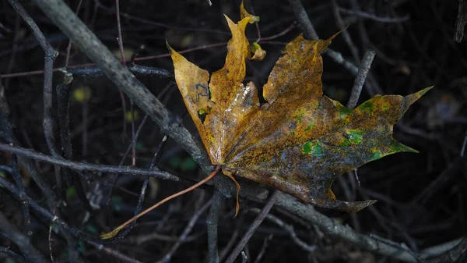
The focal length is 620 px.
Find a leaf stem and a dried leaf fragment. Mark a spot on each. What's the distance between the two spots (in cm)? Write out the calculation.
Leaf stem: pixel (158, 204), depth ≈ 37.0 cm
Dried leaf fragment: pixel (288, 122), depth ≈ 38.0 cm
Gap in the image plane ≈ 9.2 cm
Depth gap = 38.0 - 37.0 = 1.0 cm
Total distance = √(gap in the image plane² + depth gap²) = √(9.2² + 1.0²) = 9.3 cm
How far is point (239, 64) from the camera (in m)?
0.37
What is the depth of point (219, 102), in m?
0.38
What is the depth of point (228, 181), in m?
0.39
